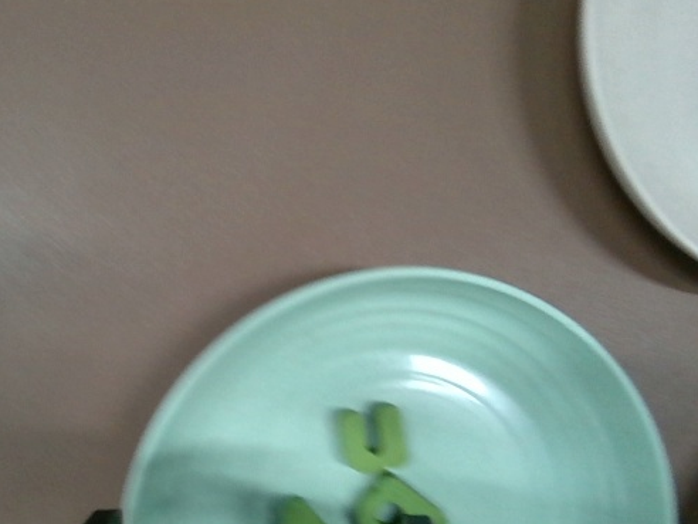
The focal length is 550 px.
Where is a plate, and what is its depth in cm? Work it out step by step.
Location: (534, 445)
Edges: (123, 504), (656, 431)
Size in the image = √((656 − 123)² + (504 − 431)²) = 538 px
Physical size ≈ 19.0 cm
Distance = focal length × physical size / size in the image = 550 × 19.0 / 538 = 19.4 cm
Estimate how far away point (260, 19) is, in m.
0.20
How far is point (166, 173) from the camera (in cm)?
20.3
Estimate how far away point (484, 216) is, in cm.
21.4
